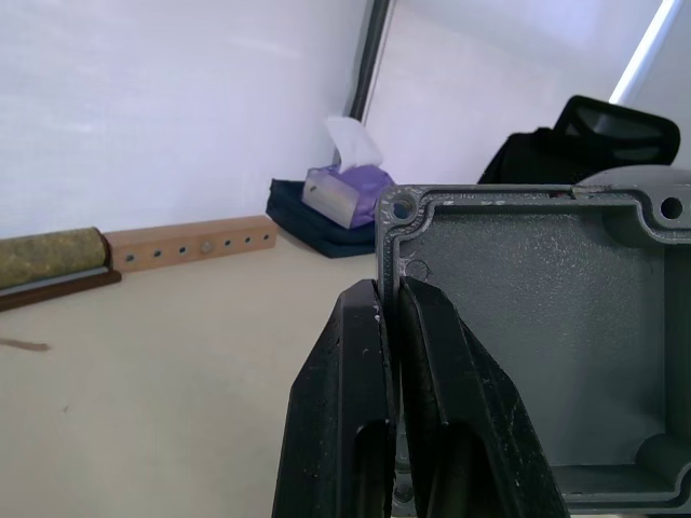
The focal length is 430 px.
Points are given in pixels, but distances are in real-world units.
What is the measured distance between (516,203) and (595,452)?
67 mm

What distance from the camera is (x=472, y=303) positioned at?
0.106 m

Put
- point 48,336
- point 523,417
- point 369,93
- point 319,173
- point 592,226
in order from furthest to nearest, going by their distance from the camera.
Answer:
point 369,93 → point 319,173 → point 48,336 → point 592,226 → point 523,417

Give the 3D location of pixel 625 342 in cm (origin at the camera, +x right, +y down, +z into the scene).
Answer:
(7.2, 2.2, 10.7)

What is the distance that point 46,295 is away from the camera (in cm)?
37.1

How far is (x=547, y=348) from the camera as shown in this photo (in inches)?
4.22

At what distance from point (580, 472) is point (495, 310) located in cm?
4.5

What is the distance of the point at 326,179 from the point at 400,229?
1.721ft

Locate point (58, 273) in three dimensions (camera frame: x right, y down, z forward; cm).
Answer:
(-26.7, 1.5, 39.2)

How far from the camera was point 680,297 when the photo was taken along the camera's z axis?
104 millimetres

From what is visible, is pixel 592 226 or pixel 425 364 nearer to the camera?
pixel 425 364

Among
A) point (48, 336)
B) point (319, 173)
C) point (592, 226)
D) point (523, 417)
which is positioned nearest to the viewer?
point (523, 417)

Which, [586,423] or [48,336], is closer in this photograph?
[586,423]

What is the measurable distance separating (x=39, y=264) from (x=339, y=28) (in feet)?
2.366

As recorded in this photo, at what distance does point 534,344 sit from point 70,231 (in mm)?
441

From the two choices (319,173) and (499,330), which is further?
(319,173)

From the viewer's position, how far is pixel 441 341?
6.8 centimetres

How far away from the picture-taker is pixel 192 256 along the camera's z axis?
1.602ft

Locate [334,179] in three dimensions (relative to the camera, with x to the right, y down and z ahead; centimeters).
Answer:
(-1.5, -10.9, 59.9)

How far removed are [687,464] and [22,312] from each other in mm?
434

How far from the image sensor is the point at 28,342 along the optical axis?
32.0 cm

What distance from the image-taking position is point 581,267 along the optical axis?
0.350 feet

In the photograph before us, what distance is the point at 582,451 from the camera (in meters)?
0.106
